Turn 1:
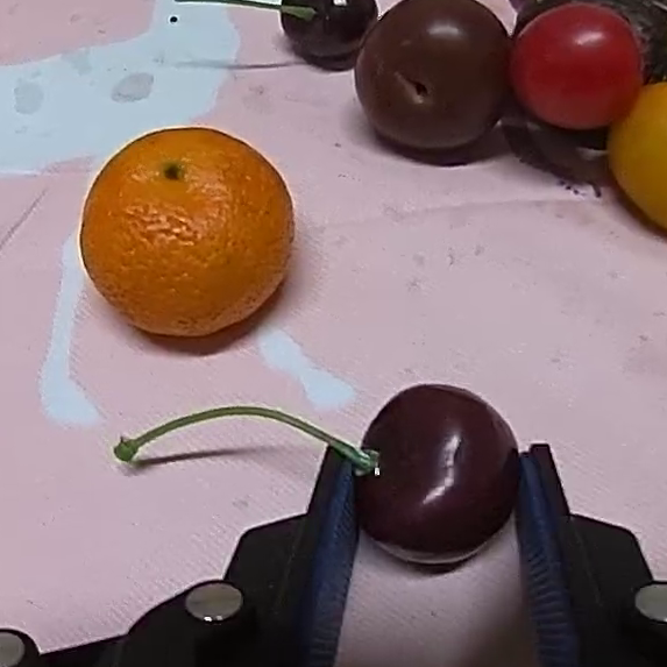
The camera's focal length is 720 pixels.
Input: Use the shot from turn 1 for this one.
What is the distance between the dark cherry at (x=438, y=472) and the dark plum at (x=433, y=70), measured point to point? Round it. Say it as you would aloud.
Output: ten centimetres
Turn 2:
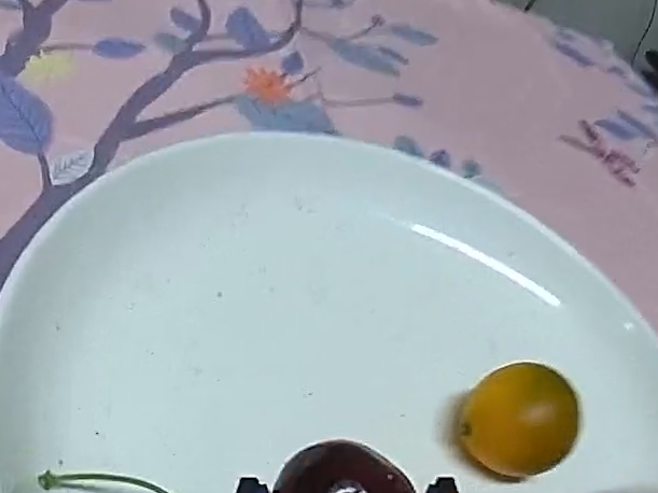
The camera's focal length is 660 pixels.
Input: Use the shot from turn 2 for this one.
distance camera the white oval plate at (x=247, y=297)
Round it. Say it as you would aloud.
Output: twenty-three centimetres
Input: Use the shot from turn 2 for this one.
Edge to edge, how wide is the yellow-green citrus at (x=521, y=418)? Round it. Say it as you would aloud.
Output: four centimetres
